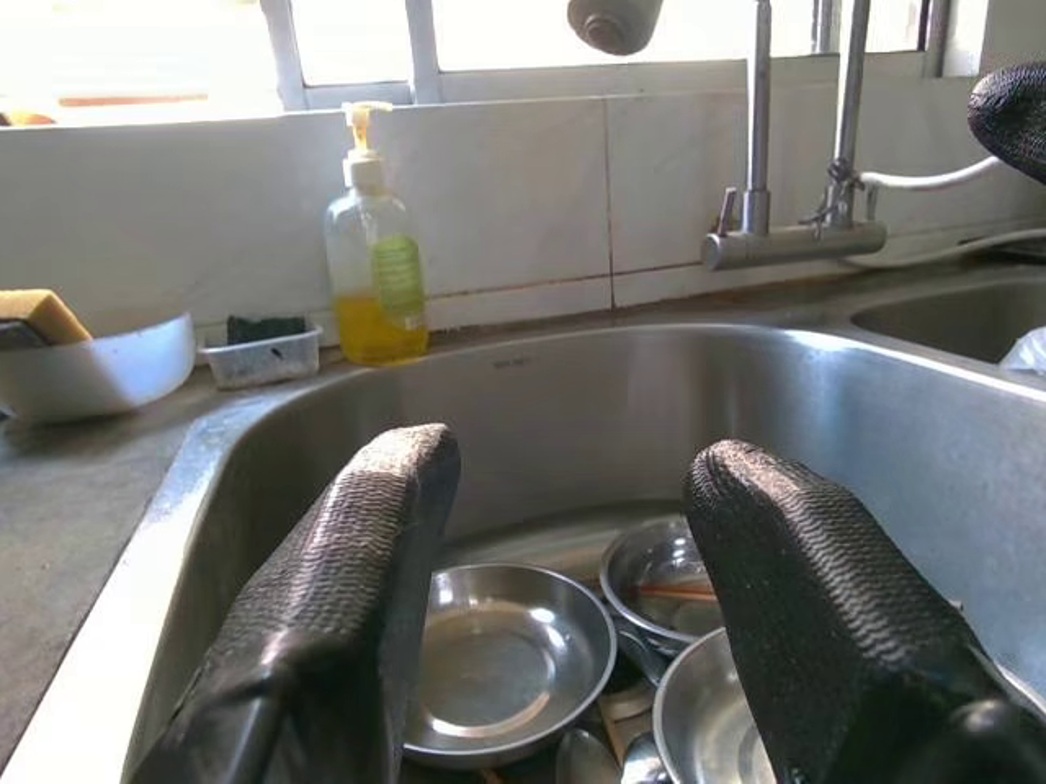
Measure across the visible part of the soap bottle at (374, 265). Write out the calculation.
Actual span ≈ 18.7 cm
Edges: (352, 105), (388, 362)
Span in the image = sqrt((388 - 352)^2 + (362 - 105)^2) = 260 px
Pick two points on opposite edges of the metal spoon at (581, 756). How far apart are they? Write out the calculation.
Actual span ≈ 3.2 cm
Edges: (558, 756), (612, 756)
Span in the image = 612 - 558 = 54 px
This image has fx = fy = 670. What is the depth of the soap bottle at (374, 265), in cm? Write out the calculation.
Depth = focal length * actual span / span in the image = 670 * 18.7 / 260 = 48.2 cm
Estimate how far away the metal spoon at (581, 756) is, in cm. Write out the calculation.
Depth = focal length * actual span / span in the image = 670 * 3.2 / 54 = 39.7 cm
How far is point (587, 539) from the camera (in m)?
0.57
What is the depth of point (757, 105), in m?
0.50
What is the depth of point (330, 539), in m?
0.06
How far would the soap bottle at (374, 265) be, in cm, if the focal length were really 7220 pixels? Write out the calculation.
Depth = focal length * actual span / span in the image = 7220 * 18.7 / 260 = 519.3 cm
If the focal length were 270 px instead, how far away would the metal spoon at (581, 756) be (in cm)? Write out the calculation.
Depth = focal length * actual span / span in the image = 270 * 3.2 / 54 = 16.0 cm
